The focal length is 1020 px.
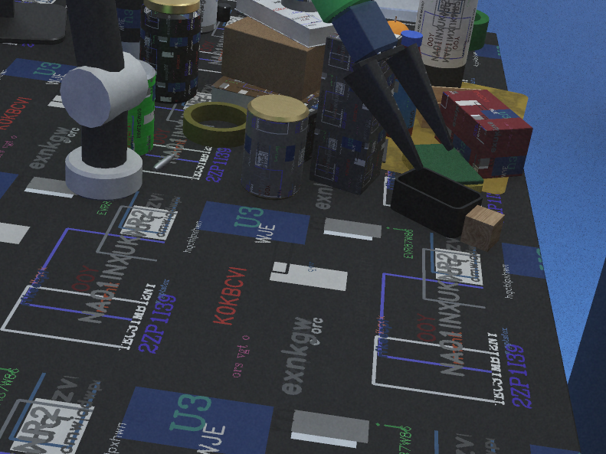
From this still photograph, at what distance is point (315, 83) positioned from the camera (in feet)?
4.729

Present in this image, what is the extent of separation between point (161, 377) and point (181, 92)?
2.002 ft

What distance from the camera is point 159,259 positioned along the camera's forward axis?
1.100m

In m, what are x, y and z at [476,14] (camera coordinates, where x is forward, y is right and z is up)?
(1.815, 0.309, 0.377)

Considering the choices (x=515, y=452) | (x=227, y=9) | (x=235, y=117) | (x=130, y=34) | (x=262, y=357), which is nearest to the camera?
(x=515, y=452)

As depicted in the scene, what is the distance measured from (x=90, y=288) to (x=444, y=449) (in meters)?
0.394

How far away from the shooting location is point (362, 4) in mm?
1003

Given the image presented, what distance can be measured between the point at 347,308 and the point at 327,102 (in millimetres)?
298

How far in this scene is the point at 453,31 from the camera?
1551 millimetres

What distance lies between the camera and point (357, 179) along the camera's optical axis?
126.5cm

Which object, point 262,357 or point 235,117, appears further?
point 235,117

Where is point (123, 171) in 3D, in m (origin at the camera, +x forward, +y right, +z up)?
(1.190, -0.209, 0.065)

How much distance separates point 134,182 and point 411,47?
1.230ft

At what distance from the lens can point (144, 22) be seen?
4.605 ft

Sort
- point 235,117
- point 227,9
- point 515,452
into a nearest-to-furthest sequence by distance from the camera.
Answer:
point 515,452
point 235,117
point 227,9

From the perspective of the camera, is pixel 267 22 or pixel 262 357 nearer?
pixel 262 357

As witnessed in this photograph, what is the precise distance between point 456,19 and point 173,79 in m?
0.440

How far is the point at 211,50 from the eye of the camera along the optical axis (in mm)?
1653

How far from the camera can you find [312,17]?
1425 millimetres

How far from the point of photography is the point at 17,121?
1.353 metres

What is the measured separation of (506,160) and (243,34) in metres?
0.403

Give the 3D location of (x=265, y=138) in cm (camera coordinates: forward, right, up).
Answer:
(119.7, -4.4, 10.3)
